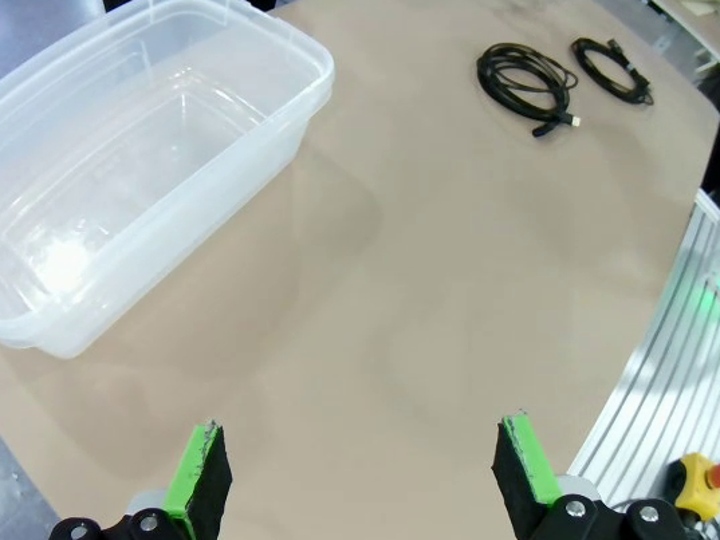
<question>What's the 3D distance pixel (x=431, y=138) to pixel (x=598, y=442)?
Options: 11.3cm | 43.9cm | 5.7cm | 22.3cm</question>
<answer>43.9cm</answer>
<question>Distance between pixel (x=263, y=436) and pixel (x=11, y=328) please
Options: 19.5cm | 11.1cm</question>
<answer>19.5cm</answer>
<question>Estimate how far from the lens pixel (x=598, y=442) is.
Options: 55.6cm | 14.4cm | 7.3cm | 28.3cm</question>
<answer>55.6cm</answer>
